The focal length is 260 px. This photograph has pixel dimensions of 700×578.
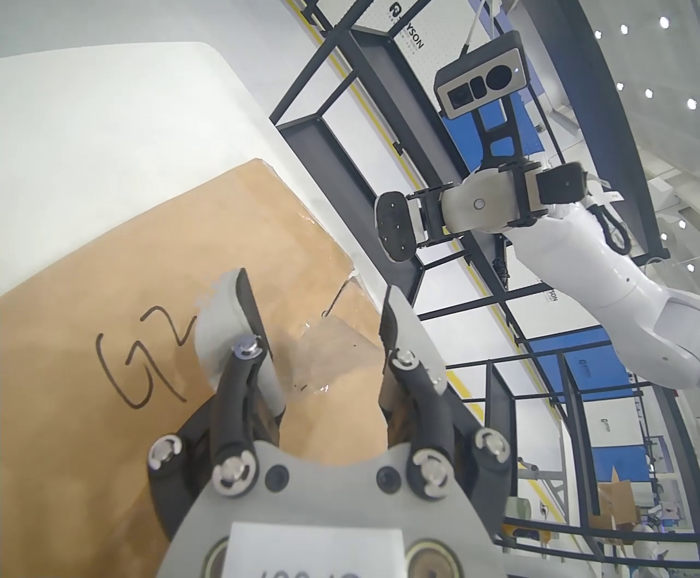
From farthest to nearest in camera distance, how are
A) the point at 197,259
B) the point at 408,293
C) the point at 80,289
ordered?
the point at 408,293
the point at 197,259
the point at 80,289

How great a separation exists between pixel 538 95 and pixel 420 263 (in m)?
2.201

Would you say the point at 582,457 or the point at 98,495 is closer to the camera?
the point at 98,495

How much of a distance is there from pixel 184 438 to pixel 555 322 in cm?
403.1

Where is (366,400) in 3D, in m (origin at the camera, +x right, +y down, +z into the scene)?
(0.026, 0.087, 0.213)

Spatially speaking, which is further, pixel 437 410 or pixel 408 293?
pixel 408 293

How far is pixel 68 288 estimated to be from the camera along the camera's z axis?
0.335 feet

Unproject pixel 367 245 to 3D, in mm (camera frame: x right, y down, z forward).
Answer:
(122, -179, 969)

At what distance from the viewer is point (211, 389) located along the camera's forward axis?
12.8 centimetres

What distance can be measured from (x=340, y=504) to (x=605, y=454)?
17.580ft

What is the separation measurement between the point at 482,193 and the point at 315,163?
78.6cm

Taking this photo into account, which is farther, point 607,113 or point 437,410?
point 607,113

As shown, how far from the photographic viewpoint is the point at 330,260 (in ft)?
0.723

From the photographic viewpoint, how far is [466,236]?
2.240ft

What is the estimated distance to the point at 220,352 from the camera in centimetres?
9.5

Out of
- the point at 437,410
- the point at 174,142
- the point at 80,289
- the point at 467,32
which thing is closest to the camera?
the point at 437,410

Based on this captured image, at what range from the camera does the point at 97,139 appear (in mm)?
266

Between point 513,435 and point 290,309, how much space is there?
1751 mm

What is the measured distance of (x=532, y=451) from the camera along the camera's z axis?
2655mm

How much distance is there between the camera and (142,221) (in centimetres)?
13.2

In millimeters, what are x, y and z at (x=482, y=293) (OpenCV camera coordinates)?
(1717, -10, 3001)

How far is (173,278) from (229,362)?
73mm

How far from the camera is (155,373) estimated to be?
0.376 ft
